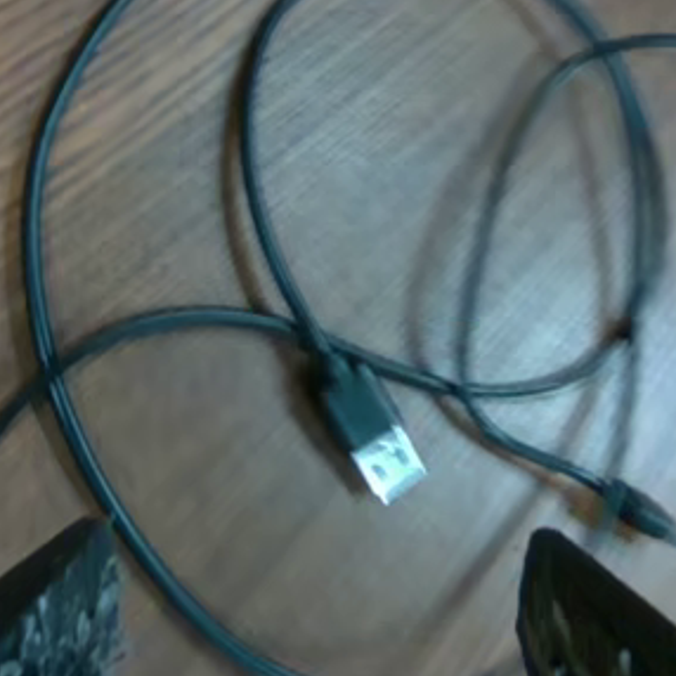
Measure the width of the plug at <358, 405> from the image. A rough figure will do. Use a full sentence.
The real width of the plug at <358, 405> is roughly 15 mm.
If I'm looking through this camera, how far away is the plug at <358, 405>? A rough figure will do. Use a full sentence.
From the viewpoint of this photo, the plug at <358, 405> is 165 mm away.
